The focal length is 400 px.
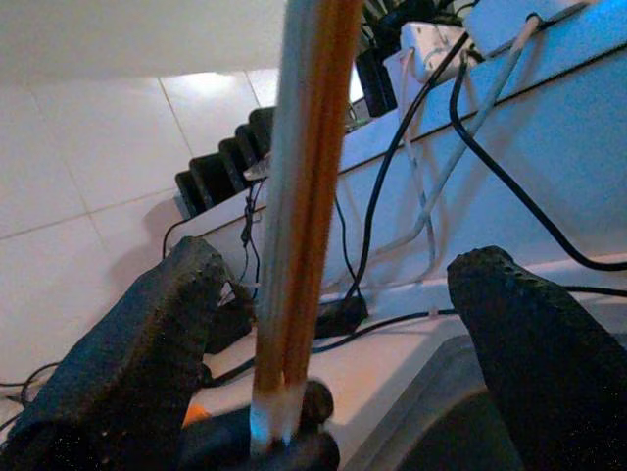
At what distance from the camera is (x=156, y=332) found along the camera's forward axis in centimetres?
6.6

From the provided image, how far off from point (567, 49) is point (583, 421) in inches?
12.45

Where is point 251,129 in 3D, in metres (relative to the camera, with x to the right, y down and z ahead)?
(-0.113, -0.188, 0.713)

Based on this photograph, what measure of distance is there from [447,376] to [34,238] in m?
0.788

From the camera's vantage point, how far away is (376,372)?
0.395 metres

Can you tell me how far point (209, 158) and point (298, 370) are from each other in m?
0.796

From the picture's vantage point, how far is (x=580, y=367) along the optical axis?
61mm

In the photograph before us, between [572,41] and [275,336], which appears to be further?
[572,41]

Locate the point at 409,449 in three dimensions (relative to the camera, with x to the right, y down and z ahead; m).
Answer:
(0.072, 0.161, 0.288)

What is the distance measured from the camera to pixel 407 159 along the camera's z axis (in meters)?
0.427

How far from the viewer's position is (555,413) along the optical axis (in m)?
0.064

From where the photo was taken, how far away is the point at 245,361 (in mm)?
583

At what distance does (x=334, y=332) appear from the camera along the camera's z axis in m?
0.531

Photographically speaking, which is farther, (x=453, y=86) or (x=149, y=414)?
(x=453, y=86)

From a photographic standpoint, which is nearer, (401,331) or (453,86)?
(453,86)

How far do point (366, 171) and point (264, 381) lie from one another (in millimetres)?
399

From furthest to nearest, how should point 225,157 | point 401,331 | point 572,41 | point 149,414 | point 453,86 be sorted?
1. point 225,157
2. point 401,331
3. point 453,86
4. point 572,41
5. point 149,414

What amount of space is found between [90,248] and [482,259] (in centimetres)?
88.0

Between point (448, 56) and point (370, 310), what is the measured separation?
327mm

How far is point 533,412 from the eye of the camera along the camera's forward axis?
0.226 feet

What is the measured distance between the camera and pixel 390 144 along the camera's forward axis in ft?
1.377

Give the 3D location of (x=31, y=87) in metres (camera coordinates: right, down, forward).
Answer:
(-0.589, -0.302, 0.813)

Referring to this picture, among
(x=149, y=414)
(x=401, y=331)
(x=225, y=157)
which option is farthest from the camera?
(x=225, y=157)
